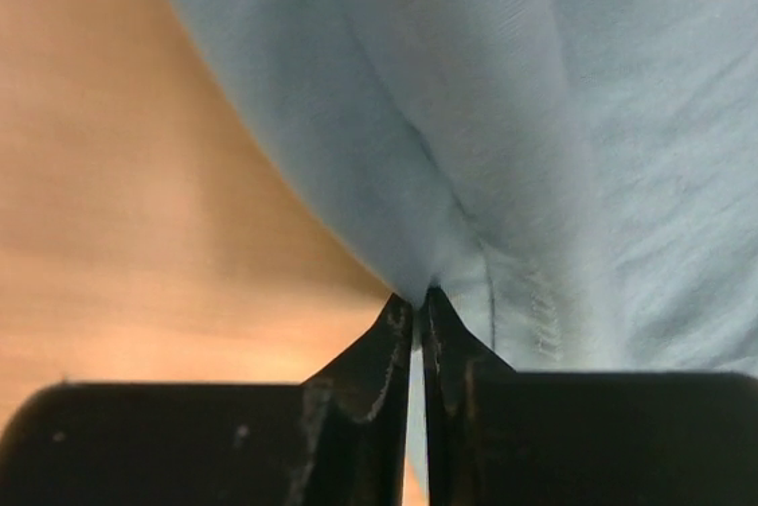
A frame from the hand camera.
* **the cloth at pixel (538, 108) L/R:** Right.
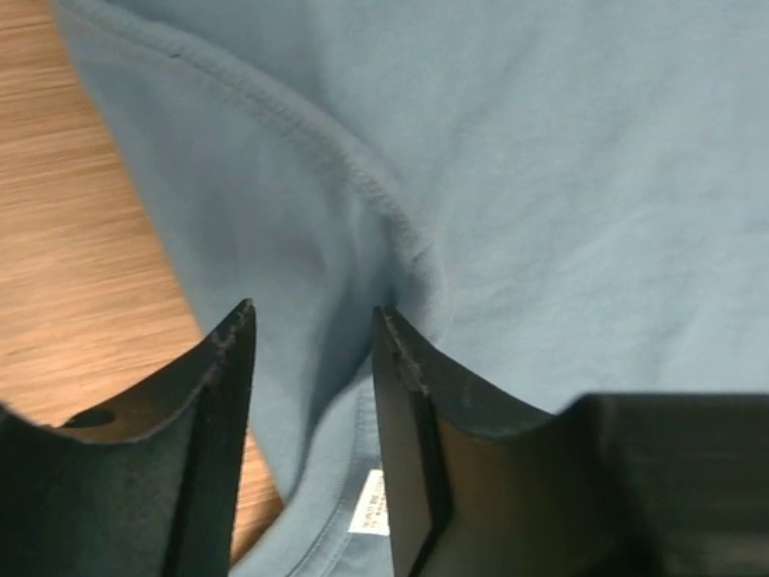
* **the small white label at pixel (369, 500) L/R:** Right.
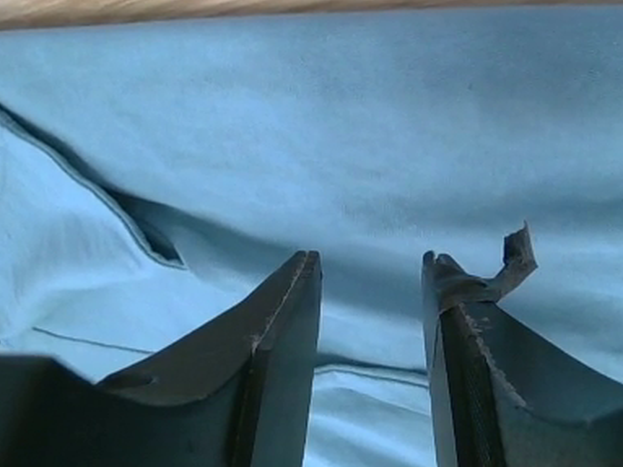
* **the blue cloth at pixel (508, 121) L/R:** Right.
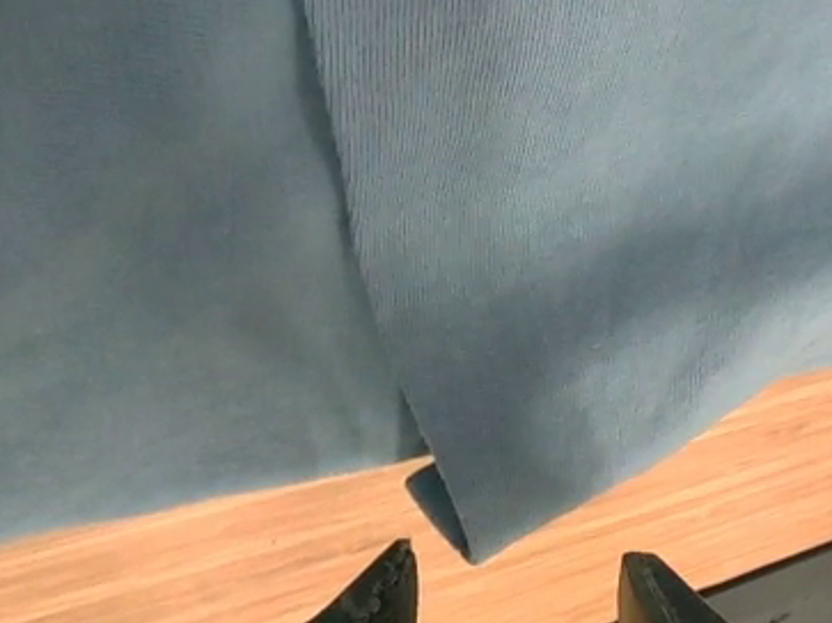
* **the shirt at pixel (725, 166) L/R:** Right.
